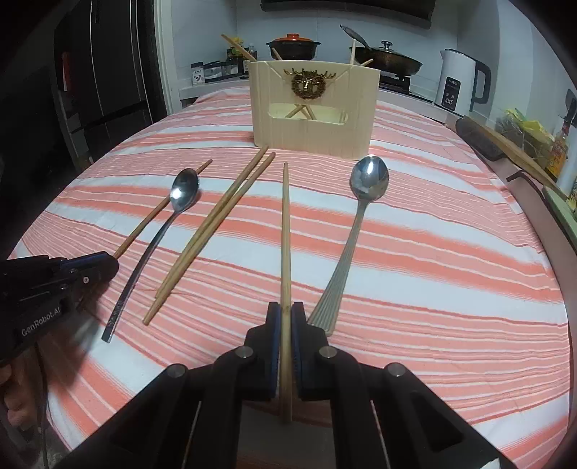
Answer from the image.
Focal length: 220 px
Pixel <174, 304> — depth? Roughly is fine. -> 130 mm
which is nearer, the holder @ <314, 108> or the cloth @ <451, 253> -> the cloth
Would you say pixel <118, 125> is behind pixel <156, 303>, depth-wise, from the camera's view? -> yes
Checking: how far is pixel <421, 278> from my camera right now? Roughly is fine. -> 141 mm
